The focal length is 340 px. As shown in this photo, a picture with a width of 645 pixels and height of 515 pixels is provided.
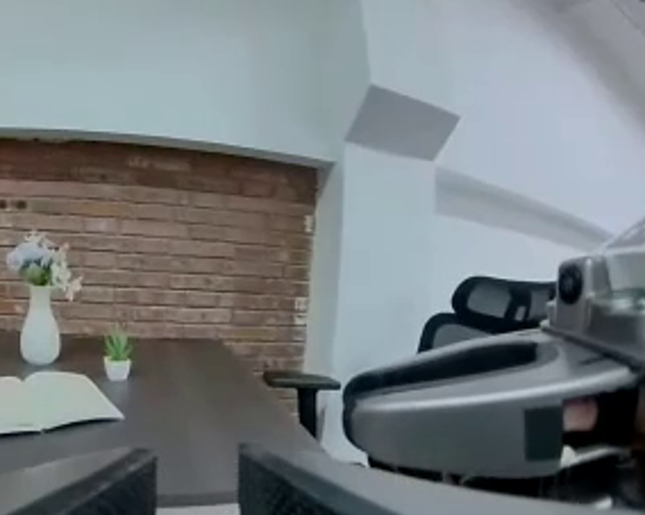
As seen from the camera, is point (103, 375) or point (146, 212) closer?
point (103, 375)

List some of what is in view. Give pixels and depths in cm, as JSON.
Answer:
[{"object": "book", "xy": [35, 400], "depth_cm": 43.1}]

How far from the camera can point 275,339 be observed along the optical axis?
1.296m

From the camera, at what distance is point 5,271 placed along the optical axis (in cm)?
80.4

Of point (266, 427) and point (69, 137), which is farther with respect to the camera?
point (69, 137)

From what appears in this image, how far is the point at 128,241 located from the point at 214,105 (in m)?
0.548

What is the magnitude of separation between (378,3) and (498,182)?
3.361 ft

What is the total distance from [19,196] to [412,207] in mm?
1412

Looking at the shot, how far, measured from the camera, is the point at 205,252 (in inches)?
45.73

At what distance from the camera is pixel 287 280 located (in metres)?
1.321

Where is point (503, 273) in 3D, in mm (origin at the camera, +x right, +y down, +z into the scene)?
(1023, 77, 1984)

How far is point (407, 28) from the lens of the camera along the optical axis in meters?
1.187

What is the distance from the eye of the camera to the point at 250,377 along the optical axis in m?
0.840

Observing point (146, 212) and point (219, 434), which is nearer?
point (219, 434)

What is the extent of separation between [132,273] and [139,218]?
19.3cm

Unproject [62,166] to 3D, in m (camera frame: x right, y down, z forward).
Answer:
(-0.838, -0.332, 0.908)

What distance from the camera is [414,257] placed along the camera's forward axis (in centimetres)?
135.4

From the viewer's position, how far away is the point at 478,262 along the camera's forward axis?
1.861 metres
